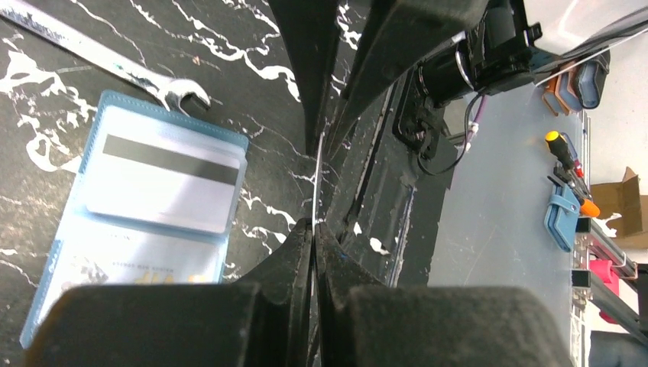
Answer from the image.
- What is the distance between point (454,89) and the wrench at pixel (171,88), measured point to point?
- 12.2 inches
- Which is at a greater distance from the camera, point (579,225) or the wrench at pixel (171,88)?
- point (579,225)
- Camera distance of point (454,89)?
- 15.3 inches
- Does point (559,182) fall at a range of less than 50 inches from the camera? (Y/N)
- Y
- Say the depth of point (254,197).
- 10.8 inches
